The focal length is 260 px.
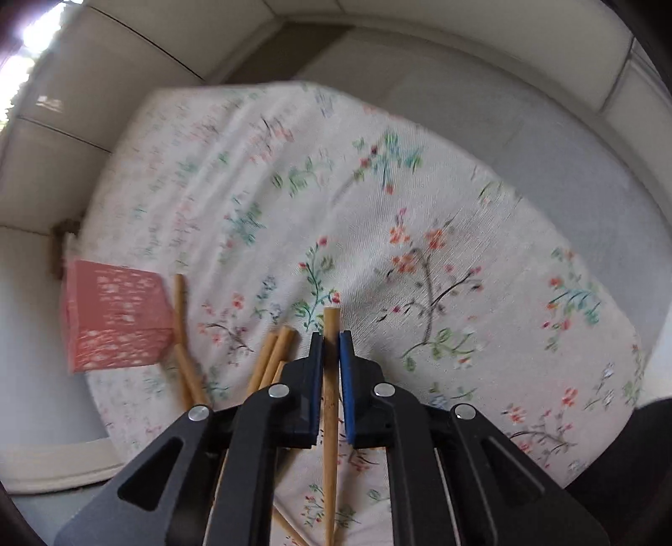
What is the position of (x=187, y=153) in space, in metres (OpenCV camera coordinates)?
(-0.165, -0.143, 0.238)

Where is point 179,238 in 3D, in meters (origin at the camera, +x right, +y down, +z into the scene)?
(-0.148, -0.039, 0.221)

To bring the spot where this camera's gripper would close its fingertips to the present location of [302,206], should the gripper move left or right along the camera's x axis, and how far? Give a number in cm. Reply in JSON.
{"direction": "left", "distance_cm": 2.0}

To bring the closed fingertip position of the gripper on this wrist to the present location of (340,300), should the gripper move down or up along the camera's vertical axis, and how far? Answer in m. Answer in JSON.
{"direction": "up", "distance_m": 0.023}

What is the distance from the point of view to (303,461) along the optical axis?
0.15 meters

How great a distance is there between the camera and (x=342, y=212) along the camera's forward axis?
15.5 centimetres

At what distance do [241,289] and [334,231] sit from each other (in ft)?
0.27

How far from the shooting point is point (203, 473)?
46 millimetres

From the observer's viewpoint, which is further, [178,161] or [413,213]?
[178,161]

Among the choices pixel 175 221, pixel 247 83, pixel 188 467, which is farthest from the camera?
pixel 247 83

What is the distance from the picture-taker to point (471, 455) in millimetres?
47

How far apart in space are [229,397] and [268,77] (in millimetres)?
899

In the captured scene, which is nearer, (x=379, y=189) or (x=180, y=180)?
(x=379, y=189)

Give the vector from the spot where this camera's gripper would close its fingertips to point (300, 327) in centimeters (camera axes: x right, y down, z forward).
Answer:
(-2.0, -0.6, 3.0)

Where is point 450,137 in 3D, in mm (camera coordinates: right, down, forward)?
(242, -287, 430)

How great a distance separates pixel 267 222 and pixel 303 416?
14.0 centimetres

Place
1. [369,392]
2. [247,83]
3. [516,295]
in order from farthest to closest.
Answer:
1. [247,83]
2. [516,295]
3. [369,392]

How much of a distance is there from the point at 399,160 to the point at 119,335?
0.22m

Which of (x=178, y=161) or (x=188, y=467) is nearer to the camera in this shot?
(x=188, y=467)

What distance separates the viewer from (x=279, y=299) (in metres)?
0.17

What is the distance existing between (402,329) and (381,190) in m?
0.08

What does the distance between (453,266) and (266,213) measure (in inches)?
5.10

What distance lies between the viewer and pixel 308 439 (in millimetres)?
63

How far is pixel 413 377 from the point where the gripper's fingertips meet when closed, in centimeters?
4.8

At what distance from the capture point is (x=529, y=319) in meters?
0.11

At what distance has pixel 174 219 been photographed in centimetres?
22.9

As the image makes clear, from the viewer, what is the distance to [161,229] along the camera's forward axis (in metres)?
0.24
